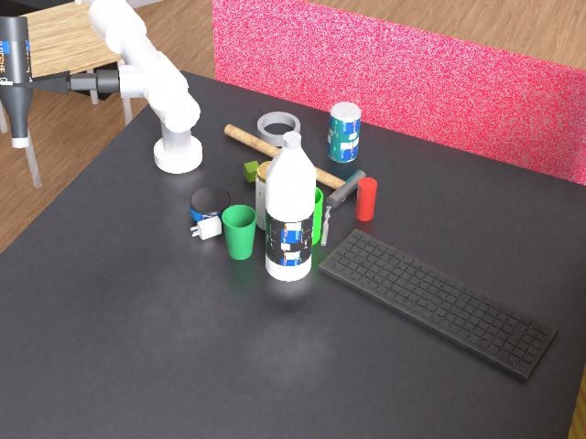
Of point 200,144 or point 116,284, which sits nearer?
point 116,284

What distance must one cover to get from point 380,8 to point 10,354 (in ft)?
10.065

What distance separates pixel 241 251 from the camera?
1.611 m

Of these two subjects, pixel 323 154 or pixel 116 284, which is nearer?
pixel 116 284

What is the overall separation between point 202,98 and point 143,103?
154.9 centimetres

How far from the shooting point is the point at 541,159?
80.76 inches

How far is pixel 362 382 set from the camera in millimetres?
1432

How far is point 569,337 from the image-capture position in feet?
4.969

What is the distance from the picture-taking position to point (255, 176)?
5.865 ft

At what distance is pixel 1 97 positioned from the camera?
150.5 centimetres

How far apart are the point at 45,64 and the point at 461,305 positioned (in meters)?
1.888

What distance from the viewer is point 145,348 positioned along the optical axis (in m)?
1.472

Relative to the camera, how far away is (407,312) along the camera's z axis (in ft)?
5.015

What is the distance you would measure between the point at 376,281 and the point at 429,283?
100 mm

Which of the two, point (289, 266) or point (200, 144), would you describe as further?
point (200, 144)

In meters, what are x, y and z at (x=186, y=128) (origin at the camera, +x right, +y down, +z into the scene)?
(-0.220, -0.188, 1.744)

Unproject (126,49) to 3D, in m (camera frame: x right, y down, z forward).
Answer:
(-0.302, -0.308, 1.532)
